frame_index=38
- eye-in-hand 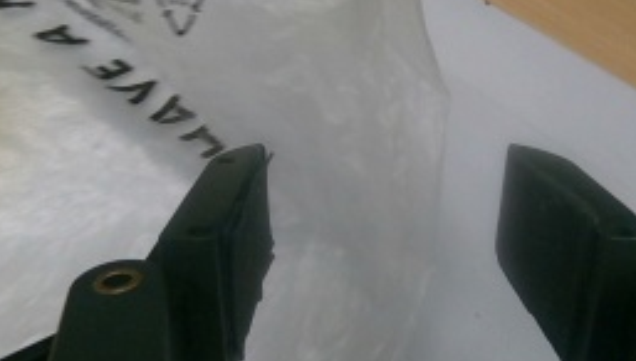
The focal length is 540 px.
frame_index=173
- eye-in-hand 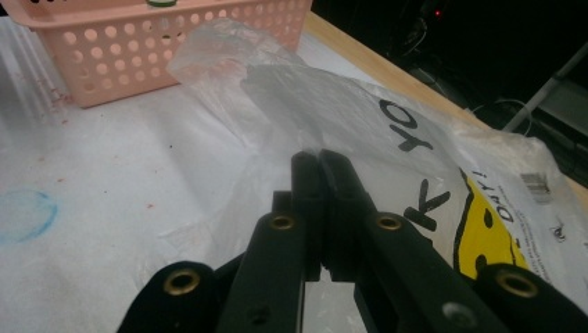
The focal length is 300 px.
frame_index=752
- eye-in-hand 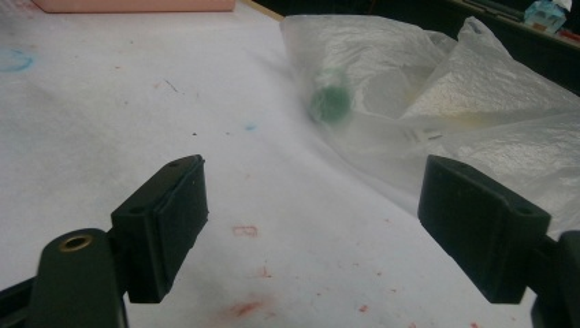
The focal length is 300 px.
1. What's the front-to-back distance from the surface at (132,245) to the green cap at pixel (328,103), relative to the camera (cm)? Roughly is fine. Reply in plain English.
By about 20 cm.
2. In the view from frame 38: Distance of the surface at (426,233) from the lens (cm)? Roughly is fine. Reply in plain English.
About 17 cm.
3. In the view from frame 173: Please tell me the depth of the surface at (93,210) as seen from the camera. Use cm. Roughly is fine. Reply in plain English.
22 cm from the camera.
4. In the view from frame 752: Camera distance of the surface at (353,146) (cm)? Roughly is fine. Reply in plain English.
The depth is 26 cm.
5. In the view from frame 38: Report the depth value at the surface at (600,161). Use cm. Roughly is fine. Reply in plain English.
Its depth is about 20 cm.
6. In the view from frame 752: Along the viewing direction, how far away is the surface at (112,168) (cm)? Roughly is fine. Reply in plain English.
Approximately 18 cm.
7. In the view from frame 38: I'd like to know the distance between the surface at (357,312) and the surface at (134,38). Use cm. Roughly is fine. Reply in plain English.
Somewhere around 12 cm.
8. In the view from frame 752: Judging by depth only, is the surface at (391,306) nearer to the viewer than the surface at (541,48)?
yes
